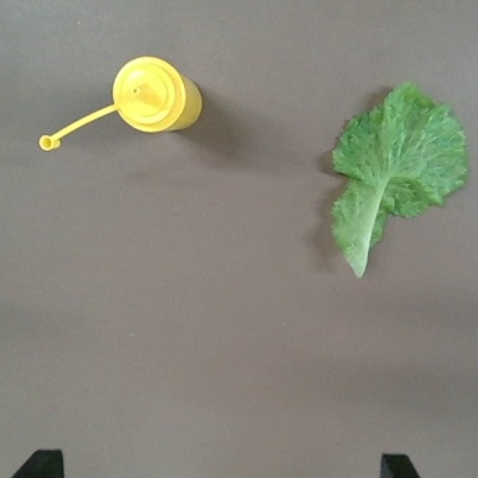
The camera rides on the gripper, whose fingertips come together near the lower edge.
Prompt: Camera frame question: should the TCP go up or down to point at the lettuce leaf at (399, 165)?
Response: up

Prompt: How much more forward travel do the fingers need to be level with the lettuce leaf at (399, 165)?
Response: about 13.2 in

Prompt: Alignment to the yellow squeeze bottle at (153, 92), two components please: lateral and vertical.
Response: left by 2.2 in, up by 6.0 in

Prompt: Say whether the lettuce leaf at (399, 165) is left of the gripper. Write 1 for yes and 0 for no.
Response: 0

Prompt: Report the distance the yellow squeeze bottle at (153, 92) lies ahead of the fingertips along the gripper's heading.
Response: about 7.8 in

